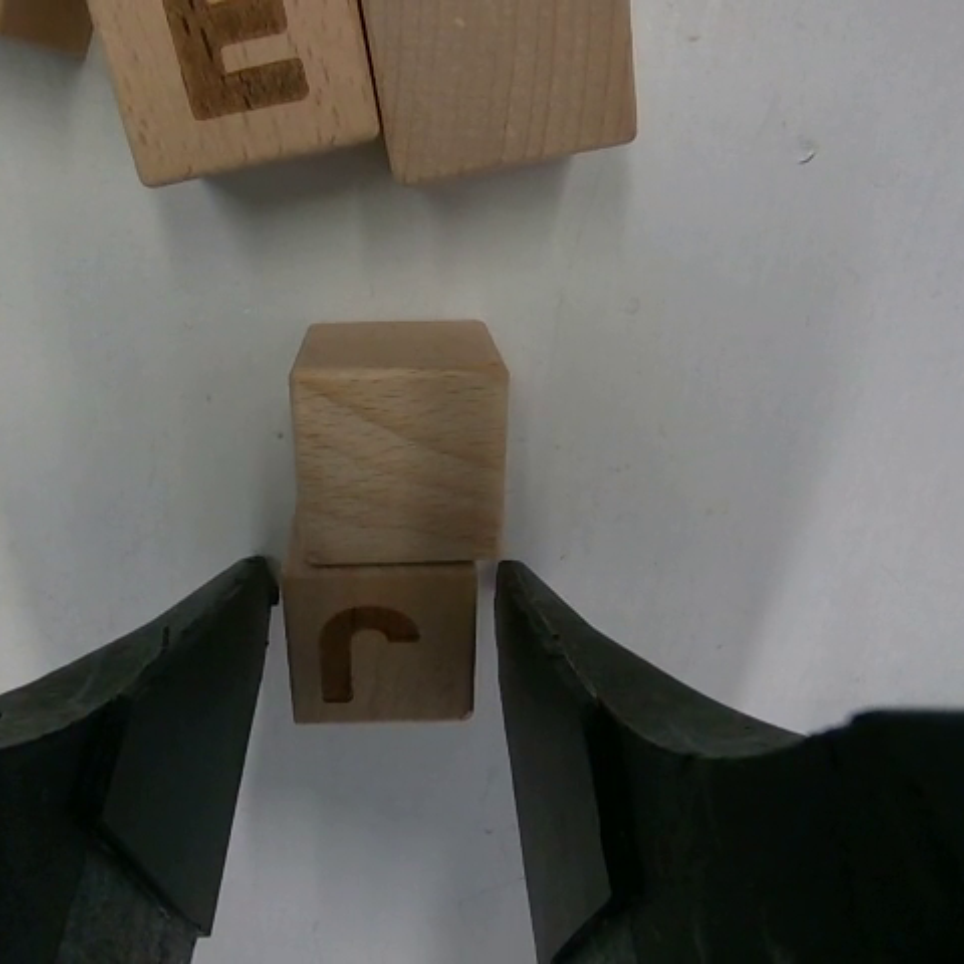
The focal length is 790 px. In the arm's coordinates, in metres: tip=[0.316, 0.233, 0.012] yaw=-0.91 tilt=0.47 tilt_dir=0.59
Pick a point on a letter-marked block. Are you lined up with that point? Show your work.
Letter-marked block: at (384, 641)
Where the gripper would land: (379, 575)
Error right in the image ≈ 0.000 m
Error up in the image ≈ 0.005 m, ignoring height (the point only appears below the landing spot because of the viewpoint)
Image right, in the arm's axes = (cos(yaw), sin(yaw)) = (cos(-0.91), sin(-0.91)) = (0.614, -0.790)
Image up, in the arm's axes = (-sin(yaw), cos(yaw)) = (0.790, 0.614)
Move = error right × image right + error up × image up = 0.000 × (0.614, -0.790) + 0.005 × (0.790, 0.614) = (0.004, 0.003) m
Target = tip + move = (0.316, 0.233) + (0.004, 0.003) = (0.320, 0.236) m
Length of the move = √(0.004² + 0.003²) = 0.005 m
Lined up (within 0.02 m)? 0.005 < 0.02, so yes
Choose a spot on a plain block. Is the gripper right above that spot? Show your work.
Plain block: at (398, 454)
Where the gripper would land: (379, 575)
Error right in the image ≈ 0.003 m
Error up in the image ≈ 0.036 m
Image right, in the arm's axes = (cos(yaw), sin(yaw)) = (cos(-0.91), sin(-0.91)) = (0.614, -0.790)
Image up, in the arm's axes = (-sin(yaw), cos(yaw)) = (0.790, 0.614)
Move = error right × image right + error up × image up = 0.003 × (0.614, -0.790) + 0.036 × (0.790, 0.614) = (0.030, 0.020) m
Target = tip + move = (0.316, 0.233) + (0.030, 0.020) = (0.346, 0.253) m
Length of the move = √(0.030² + 0.020²) = 0.036 m
Lined up (within 0.02 m)? 0.036 ≥ 0.02, so no
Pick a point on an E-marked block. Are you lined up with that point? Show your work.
E-marked block: at (231, 69)
Where the gripper would land: (379, 575)
Error right in the image ≈ -0.016 m
Error up in the image ≈ 0.083 m
Image right, in the arm's axes = (cos(yaw), sin(yaw)) = (cos(-0.91), sin(-0.91)) = (0.614, -0.790)
Image up, in the arm's axes = (-sin(yaw), cos(yaw)) = (0.790, 0.614)
Move = error right × image right + error up × image up = -0.016 × (0.614, -0.790) + 0.083 × (0.790, 0.614) = (0.056, 0.064) m
Target = tip + move = (0.316, 0.233) + (0.056, 0.064) = (0.372, 0.297) m
Length of the move = √(0.056² + 0.064²) = 0.085 m
Lined up (within 0.02 m)? 0.085 ≥ 0.02, so no
